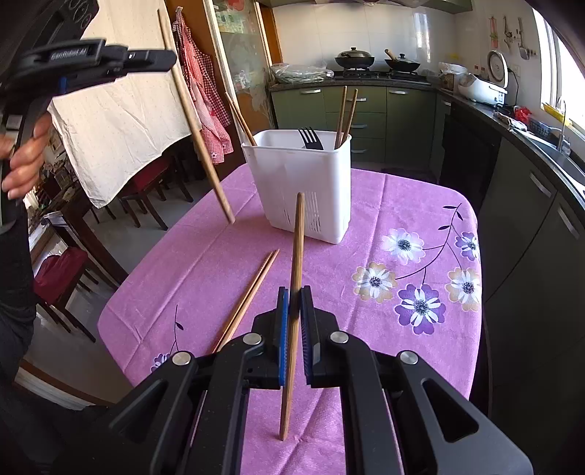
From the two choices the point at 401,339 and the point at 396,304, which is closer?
the point at 401,339

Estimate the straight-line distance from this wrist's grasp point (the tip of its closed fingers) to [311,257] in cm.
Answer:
20.8

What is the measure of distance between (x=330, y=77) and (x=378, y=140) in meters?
0.64

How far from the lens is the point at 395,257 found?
30.6 centimetres

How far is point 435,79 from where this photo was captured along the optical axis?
122.6 centimetres

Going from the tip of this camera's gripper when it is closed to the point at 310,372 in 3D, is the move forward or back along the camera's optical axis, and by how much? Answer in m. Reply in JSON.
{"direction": "back", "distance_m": 0.062}

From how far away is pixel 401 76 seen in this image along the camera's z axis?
125.9 cm

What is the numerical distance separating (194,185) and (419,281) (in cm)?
230.6

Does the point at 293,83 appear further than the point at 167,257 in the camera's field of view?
Yes

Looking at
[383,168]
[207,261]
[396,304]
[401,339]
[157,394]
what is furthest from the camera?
[383,168]

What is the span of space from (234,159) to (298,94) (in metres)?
0.72

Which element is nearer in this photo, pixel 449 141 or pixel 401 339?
pixel 401 339

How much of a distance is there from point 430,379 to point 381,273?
0.25 meters

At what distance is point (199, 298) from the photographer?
315mm

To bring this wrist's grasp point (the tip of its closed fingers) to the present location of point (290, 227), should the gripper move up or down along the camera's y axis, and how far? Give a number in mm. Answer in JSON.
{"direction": "up", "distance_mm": 60}

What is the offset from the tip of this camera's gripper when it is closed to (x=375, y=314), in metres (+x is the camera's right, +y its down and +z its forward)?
(0.103, 0.053, 0.125)

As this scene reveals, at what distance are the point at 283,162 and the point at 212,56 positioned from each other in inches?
46.35

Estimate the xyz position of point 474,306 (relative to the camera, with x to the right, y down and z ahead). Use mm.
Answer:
(250, 88, 220)

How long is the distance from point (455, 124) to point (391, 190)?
111.2 centimetres

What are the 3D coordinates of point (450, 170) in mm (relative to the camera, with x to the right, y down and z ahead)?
(1039, -459, 1144)

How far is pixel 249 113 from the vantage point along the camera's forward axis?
126.1cm

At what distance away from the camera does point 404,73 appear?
1.28m

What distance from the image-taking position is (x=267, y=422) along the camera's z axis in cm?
18.4

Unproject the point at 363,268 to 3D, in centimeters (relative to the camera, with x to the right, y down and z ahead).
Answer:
(10.2, 3.9, 30.4)

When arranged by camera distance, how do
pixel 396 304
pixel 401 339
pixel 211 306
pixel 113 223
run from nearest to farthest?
pixel 401 339 < pixel 396 304 < pixel 211 306 < pixel 113 223

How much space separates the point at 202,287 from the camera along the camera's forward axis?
0.33m

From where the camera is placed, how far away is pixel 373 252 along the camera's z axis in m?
0.32
